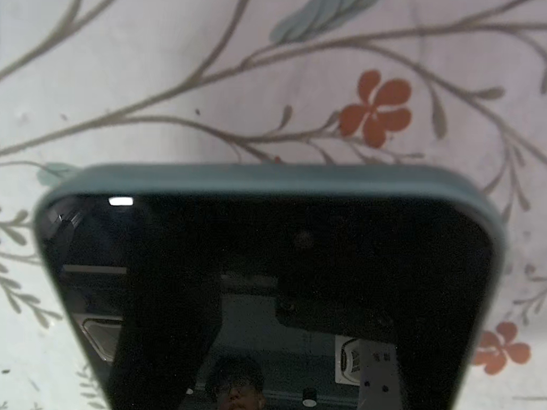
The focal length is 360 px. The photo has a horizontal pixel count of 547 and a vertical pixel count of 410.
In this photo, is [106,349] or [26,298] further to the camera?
[26,298]

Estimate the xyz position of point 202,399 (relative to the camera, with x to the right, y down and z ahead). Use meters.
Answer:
(-0.016, 0.042, 0.081)

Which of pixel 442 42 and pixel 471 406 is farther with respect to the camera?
pixel 471 406

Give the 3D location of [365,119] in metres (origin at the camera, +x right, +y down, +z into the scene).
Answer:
(0.021, -0.018, 0.082)

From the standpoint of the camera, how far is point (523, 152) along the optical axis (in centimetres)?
8.3

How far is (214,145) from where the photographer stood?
0.086 m

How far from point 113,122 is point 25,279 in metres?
0.054

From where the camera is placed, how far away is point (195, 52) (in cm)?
8.0

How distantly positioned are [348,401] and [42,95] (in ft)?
0.313

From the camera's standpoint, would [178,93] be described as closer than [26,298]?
Yes

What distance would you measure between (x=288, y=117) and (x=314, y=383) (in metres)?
0.055

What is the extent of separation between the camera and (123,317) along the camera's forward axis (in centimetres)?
6.8

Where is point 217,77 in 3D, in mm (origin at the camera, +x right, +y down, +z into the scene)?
(-12, -26, 81)

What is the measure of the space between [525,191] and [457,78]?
0.104 feet

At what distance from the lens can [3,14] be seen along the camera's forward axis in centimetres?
7.9

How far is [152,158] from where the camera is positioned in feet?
0.289

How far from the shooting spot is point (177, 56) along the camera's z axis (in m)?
0.080

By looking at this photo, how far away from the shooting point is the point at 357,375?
72 mm

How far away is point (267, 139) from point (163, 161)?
0.026 m

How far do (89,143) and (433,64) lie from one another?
0.264ft

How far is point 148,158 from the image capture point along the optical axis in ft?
0.290
